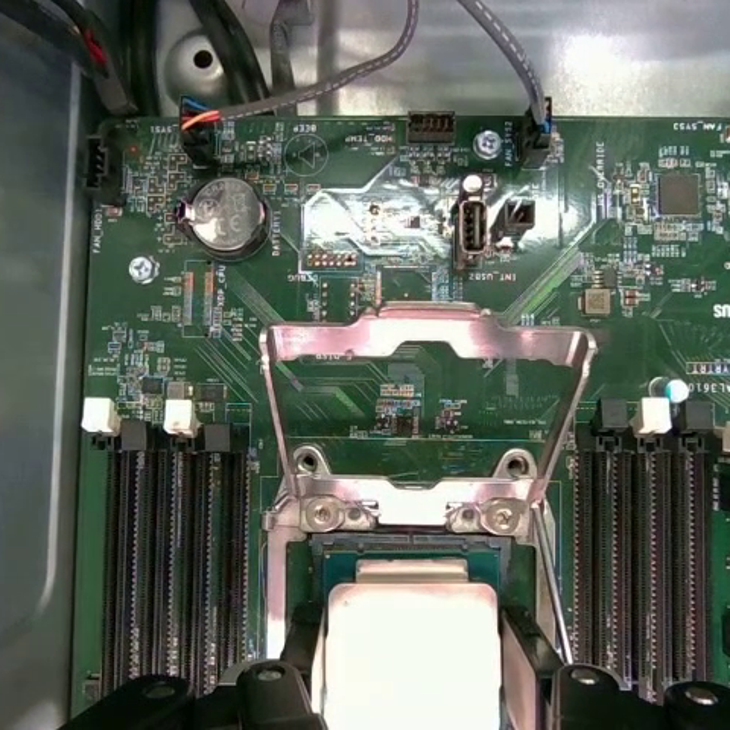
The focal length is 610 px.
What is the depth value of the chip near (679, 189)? Roughly 0.163 m.
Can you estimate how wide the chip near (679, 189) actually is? I'd estimate 0.011 m.
